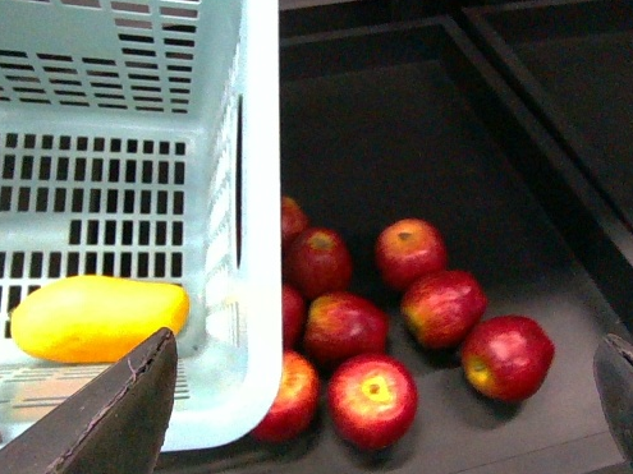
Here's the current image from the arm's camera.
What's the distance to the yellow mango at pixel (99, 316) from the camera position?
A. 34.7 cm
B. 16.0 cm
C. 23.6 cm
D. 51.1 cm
A
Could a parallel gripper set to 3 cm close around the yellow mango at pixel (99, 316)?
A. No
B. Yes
A
